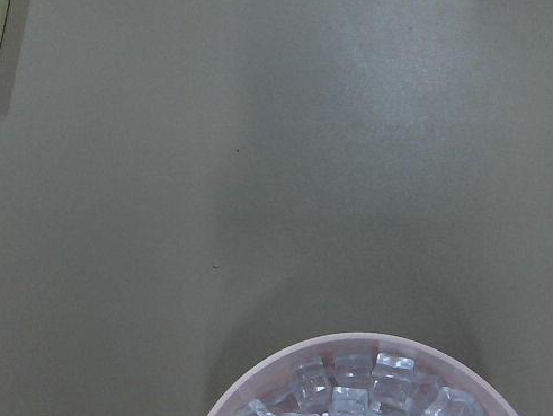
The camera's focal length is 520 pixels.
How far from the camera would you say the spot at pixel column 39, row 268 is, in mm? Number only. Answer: 429
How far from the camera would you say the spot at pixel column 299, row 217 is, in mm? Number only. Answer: 406
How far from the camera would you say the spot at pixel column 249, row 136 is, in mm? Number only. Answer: 430
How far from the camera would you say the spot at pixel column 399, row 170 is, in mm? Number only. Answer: 403
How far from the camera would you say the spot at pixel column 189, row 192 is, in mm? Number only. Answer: 425
